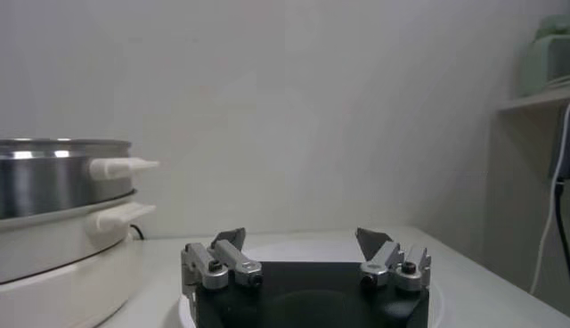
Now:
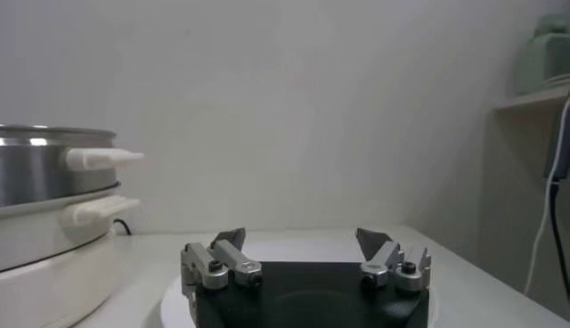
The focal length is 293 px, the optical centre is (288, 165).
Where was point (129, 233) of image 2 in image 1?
[142, 238]
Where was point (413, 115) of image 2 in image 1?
[418, 118]
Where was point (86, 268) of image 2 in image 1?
[108, 272]
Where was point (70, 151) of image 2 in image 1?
[93, 161]
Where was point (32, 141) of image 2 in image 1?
[57, 153]
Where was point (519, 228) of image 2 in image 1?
[526, 228]
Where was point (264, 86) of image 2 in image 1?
[270, 92]
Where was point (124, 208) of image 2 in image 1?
[142, 214]
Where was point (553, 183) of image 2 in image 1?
[558, 183]
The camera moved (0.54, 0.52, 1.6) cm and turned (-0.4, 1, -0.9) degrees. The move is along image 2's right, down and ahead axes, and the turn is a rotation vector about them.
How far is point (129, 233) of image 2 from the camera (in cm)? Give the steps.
In image 1: (142, 238)
Lens distortion: small
Without the rotation = (142, 238) rotated by (0.4, -1, 0.9) degrees = (135, 234)
Parallax in x = 135 − 129 = 6 px, too small to triangulate
Estimated depth ≈ 67.5 cm
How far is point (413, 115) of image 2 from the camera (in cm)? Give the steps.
In image 1: (418, 118)
Lens distortion: small
Without the rotation = (418, 118) rotated by (0.4, -1, 0.9) degrees = (413, 118)
Parallax in y = 118 − 115 = 3 px, too small to triangulate
Estimated depth ≈ 71.0 cm
